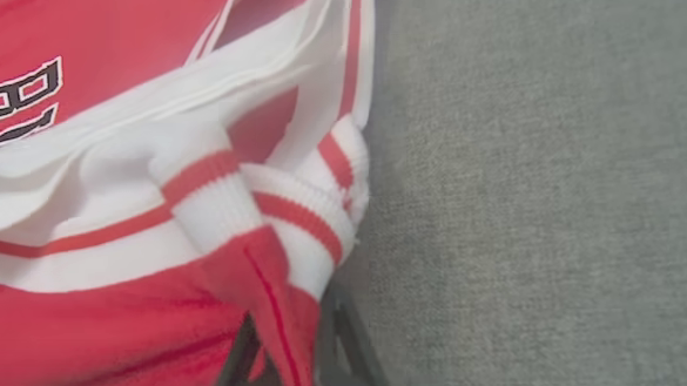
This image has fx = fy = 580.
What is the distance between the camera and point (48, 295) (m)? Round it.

0.14

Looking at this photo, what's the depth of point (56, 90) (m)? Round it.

0.22

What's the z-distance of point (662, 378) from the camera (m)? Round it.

0.11

